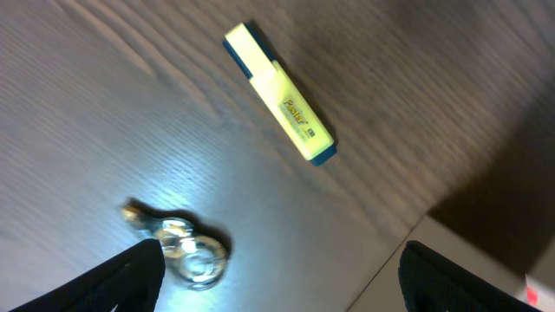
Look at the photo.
The yellow highlighter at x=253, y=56 left of the gripper? Return a boolean.
Answer:
True
I need the approach-axis distance from the fingertips to the yellow highlighter. A rough figure will do. Say it as you would aloud.
Answer:
Five inches
